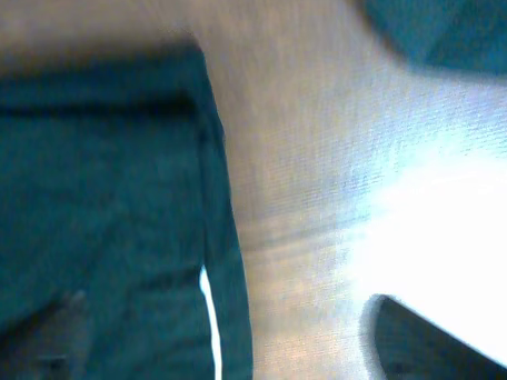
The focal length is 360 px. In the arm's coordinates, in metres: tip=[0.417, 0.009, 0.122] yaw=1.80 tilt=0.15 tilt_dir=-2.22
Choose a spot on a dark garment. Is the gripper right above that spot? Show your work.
Dark garment: at (52, 180)
Where the gripper would land: (248, 169)
Gap right in the image ~ -0.127 m
Gap up in the image ~ -0.011 m
Image right, in the arm's axes = (cos(yaw), sin(yaw)) = (cos(1.80), sin(1.80)) = (-0.227, 0.974)
Image up, in the arm's axes = (-sin(yaw), cos(yaw)) = (-0.974, -0.227)
Move = gap right * image right + gap up * image up = -0.127 * (-0.227, 0.974) + (-0.011) * (-0.974, -0.227) = (0.040, -0.121) m
Target = tip + move = (0.417, 0.009) + (0.040, -0.121) = (0.457, -0.112) m
Length of the move = sqrt(0.040**2 + (-0.121)**2) = 0.127 m
Lined up (within 0.02 m)? 0.127 >= 0.02, so no
